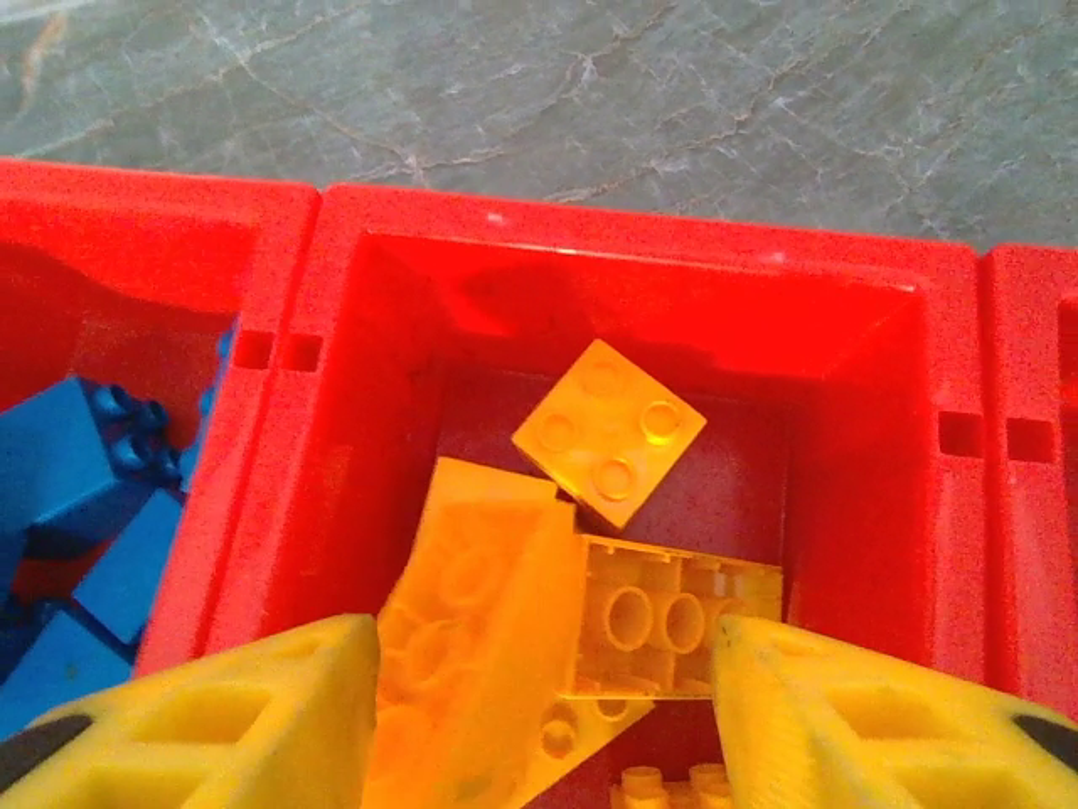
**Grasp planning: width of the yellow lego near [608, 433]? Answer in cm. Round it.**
Approximately 3 centimeters.

